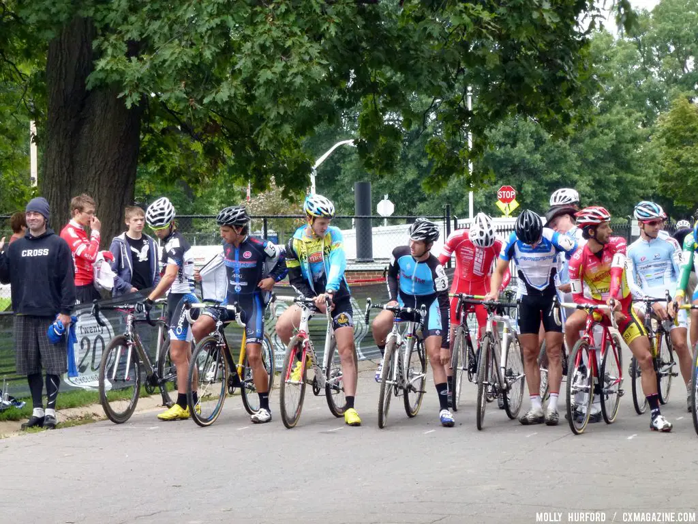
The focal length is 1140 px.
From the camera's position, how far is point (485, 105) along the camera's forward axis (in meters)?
16.5

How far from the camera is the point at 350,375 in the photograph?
34.4 feet

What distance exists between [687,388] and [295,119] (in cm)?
584

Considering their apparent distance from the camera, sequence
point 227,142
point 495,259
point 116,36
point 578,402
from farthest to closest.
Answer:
point 227,142 > point 116,36 > point 495,259 > point 578,402

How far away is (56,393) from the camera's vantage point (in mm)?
10648

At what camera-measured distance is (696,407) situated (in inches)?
360

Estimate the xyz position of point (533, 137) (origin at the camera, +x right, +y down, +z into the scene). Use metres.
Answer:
(9.57, -6.45, 59.16)

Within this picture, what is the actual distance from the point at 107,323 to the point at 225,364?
2141 mm

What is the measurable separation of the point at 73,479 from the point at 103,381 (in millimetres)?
2403

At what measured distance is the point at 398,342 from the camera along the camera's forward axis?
33.3 ft

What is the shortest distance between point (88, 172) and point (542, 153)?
46.7 metres

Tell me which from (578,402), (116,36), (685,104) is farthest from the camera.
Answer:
(685,104)

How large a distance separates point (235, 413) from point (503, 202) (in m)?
24.3

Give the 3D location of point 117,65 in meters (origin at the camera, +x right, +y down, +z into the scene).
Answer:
(-2.83, -2.41, 13.95)

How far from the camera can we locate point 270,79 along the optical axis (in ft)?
44.3

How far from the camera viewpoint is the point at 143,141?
63.4 ft

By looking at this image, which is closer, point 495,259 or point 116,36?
point 495,259

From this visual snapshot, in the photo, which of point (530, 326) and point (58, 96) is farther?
point (58, 96)

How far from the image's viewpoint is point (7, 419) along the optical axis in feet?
35.1

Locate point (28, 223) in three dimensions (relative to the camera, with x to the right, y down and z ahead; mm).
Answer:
(-2958, -355, 10516)

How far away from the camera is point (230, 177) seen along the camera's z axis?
19.1 meters

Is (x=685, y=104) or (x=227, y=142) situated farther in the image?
(x=685, y=104)

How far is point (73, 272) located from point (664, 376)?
5.89 m
